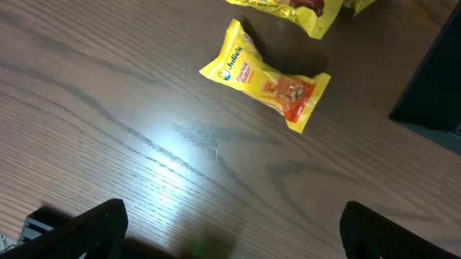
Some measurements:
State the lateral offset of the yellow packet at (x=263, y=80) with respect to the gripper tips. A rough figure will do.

Around 0.03 m right.

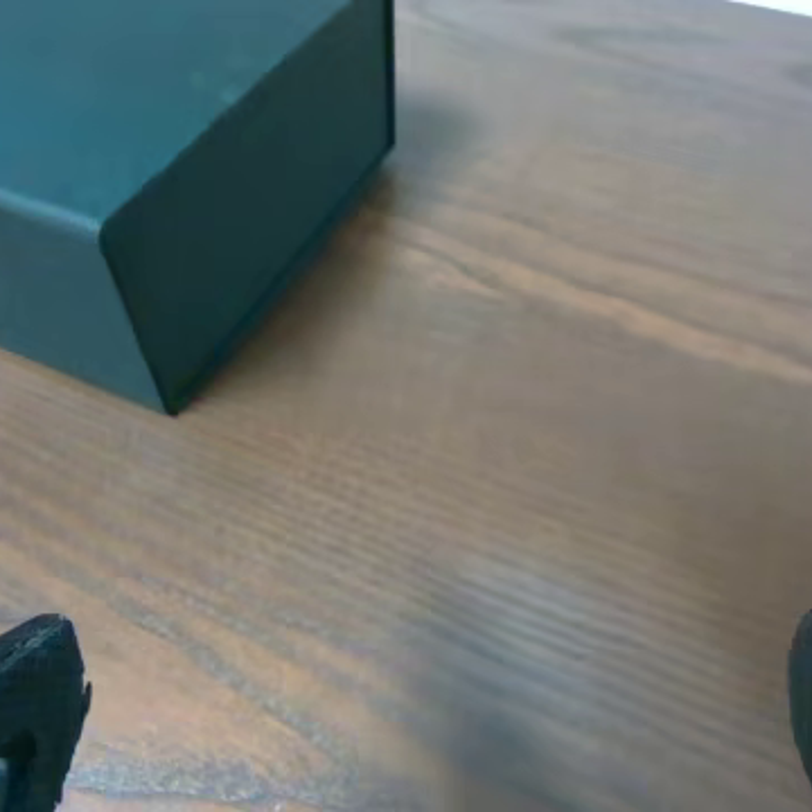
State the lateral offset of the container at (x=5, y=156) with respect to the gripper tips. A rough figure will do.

Around 0.12 m left.

